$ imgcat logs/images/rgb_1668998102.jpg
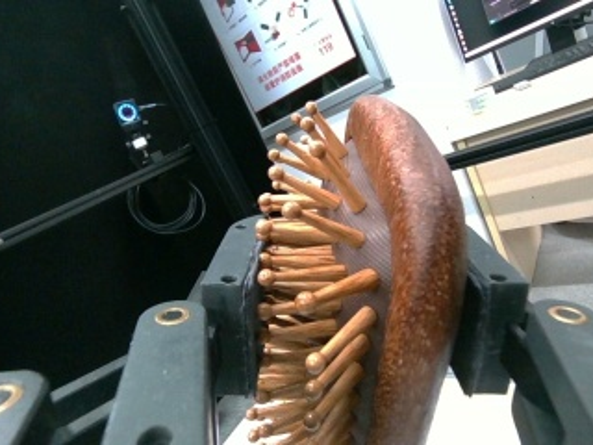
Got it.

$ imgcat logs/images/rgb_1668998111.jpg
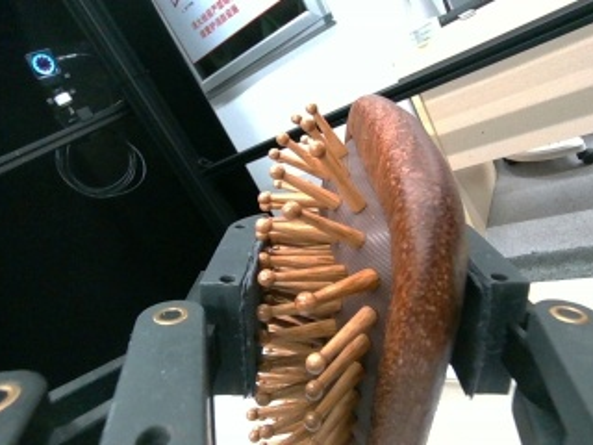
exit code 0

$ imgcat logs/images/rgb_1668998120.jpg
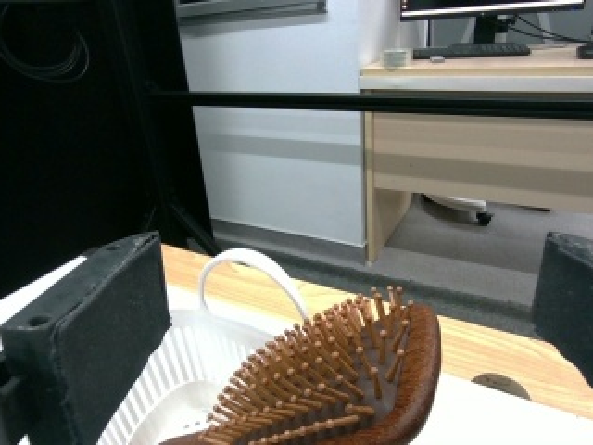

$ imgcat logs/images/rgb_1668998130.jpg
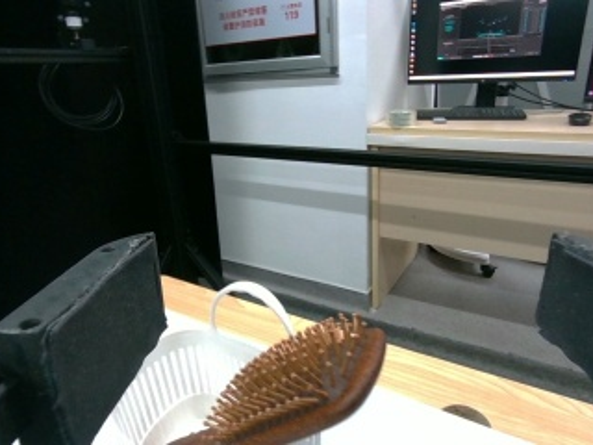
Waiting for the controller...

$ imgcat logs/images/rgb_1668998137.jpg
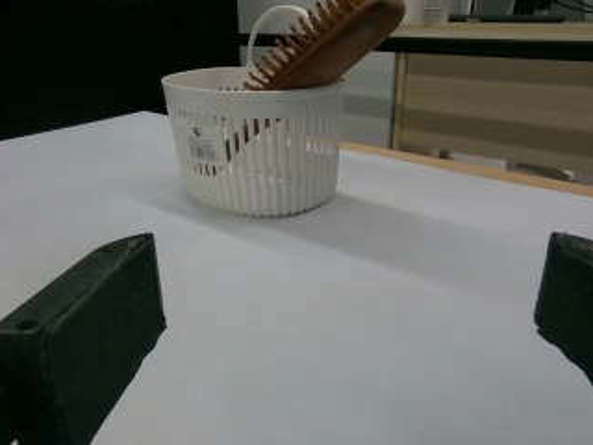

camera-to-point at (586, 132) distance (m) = 1.17
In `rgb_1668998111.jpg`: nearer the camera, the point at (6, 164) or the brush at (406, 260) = brush at (406, 260)
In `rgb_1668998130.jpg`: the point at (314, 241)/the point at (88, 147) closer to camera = point at (88, 147)
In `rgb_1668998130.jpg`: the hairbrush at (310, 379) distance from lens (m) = 0.22
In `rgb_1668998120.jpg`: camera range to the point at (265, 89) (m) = 1.45
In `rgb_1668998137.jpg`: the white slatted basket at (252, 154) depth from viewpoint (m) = 0.30
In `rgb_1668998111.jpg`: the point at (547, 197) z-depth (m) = 1.45
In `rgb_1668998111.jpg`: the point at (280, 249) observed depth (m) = 0.10
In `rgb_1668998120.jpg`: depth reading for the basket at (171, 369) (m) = 0.30
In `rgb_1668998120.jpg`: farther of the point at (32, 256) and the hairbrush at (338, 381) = point at (32, 256)
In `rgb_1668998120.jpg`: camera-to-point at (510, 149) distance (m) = 1.18
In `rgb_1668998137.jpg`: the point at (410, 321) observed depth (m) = 0.22
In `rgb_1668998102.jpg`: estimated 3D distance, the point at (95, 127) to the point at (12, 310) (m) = 0.58
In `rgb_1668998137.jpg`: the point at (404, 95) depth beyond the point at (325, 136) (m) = 1.14
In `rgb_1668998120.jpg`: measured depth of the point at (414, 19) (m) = 1.50
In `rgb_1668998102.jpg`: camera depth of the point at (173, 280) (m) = 1.43
